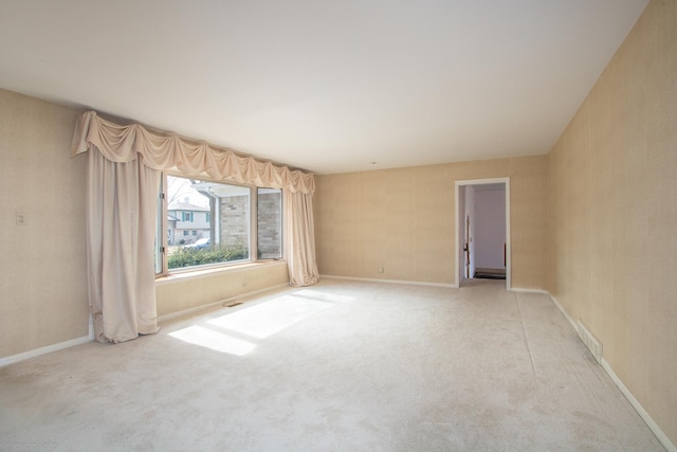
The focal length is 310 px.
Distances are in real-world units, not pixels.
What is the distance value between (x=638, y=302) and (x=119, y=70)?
4.20 m

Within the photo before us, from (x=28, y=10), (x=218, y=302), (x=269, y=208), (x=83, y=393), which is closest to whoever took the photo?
(x=28, y=10)

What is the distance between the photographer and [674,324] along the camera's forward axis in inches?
64.6

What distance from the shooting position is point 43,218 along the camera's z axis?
3.12 meters

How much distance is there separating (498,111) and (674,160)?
81.8 inches

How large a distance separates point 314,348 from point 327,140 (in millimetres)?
2904

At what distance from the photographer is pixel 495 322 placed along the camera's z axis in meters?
3.99

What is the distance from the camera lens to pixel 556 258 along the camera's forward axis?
4805mm

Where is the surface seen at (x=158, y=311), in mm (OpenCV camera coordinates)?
(-2395, 1138, 4105)

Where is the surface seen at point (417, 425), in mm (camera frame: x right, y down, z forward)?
(499, 1259, 1958)

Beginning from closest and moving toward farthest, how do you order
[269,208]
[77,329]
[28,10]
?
[28,10]
[77,329]
[269,208]

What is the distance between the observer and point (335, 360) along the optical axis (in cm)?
292

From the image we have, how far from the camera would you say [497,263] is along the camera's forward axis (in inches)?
393

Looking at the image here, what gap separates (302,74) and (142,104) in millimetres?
1822

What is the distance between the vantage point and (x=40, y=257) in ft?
10.1

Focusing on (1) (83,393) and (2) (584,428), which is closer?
(2) (584,428)

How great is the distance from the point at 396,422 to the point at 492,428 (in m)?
0.59

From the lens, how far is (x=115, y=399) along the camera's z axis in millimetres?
2277

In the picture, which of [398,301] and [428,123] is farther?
[398,301]

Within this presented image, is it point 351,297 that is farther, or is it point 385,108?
point 351,297

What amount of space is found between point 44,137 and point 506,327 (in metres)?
5.51

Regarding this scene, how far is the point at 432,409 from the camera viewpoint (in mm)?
2121

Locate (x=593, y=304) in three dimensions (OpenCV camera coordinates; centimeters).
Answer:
(247, 76, 298)
